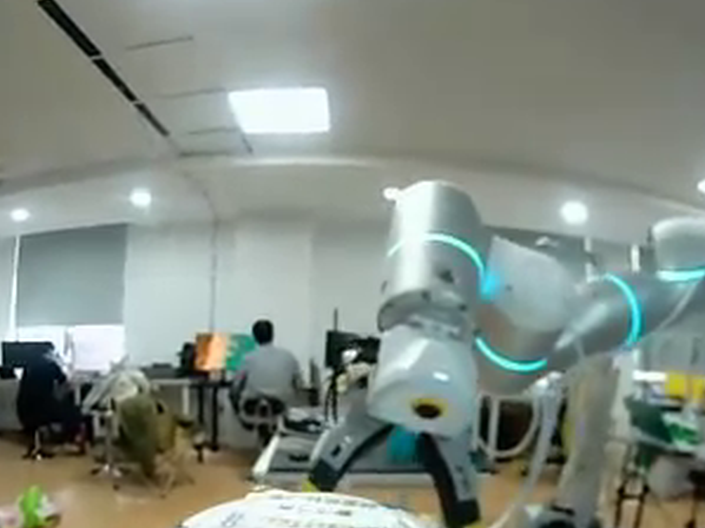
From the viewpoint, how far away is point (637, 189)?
4.009 meters

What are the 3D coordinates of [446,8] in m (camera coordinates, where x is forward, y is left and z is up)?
(2.119, -0.448, 1.236)

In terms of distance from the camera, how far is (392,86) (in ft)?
9.527

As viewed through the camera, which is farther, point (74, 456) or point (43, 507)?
point (74, 456)

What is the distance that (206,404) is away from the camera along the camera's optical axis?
432.7 cm

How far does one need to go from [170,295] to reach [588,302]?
4.797m

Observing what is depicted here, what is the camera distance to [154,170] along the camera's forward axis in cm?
388.8

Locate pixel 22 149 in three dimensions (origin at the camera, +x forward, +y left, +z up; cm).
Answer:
(322.2, 247.1, 106.3)

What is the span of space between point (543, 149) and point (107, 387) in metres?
3.980

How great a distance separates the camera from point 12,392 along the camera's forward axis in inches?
165.27

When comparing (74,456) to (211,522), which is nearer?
(211,522)

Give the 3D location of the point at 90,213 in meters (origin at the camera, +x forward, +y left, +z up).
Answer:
(4.661, 2.637, 0.655)

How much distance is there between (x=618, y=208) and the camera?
171.60 inches

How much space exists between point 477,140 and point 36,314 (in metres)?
4.640

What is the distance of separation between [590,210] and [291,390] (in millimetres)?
3319

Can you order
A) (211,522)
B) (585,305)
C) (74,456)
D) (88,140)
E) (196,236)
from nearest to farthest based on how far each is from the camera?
1. (211,522)
2. (585,305)
3. (88,140)
4. (74,456)
5. (196,236)

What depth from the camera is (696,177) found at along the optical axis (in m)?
3.461

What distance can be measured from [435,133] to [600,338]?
3.214 m

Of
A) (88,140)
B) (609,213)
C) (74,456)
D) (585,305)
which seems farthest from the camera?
(609,213)

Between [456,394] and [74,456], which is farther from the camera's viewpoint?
[74,456]

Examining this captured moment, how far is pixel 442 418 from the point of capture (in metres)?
0.367

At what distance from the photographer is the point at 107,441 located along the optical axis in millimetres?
3436

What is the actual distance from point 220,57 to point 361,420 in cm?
257.8
